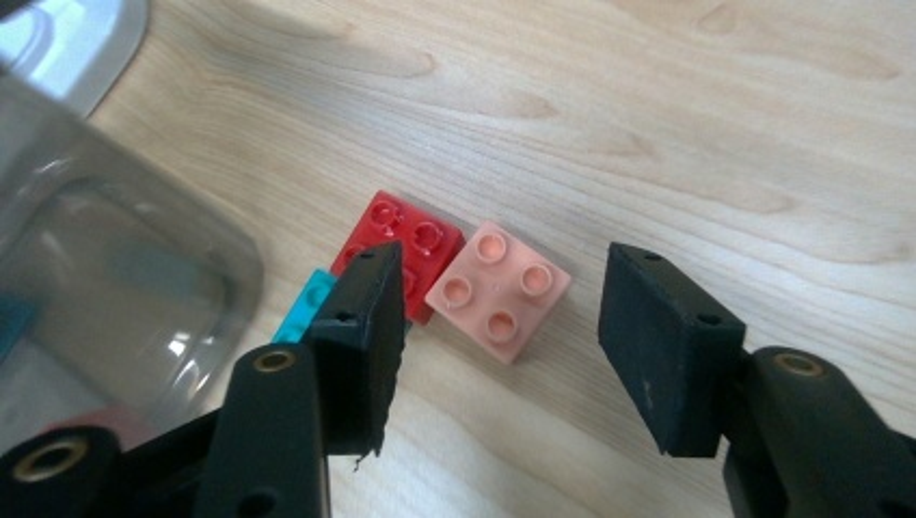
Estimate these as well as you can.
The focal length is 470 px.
Input: How wide does the hand have to open to take the pink brick seen at (497, 290) (millimeters)? Roughly is fine.
Output: approximately 31 millimetres
Input: What is the distance between the camera and the pink brick seen at (497, 290) (millimeters)? Roughly is fine.
Output: approximately 139 millimetres
